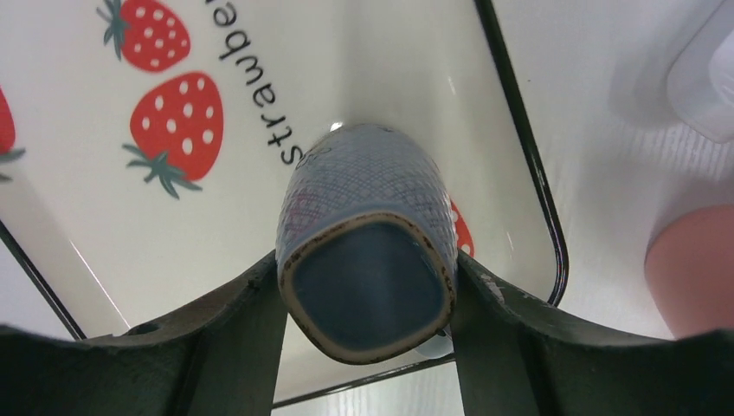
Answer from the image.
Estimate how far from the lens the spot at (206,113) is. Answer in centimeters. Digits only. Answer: 17.8
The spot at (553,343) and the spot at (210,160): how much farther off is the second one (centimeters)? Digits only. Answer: 12.6
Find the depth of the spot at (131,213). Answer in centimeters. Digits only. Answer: 19.9
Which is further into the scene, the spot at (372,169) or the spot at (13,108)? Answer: spot at (13,108)
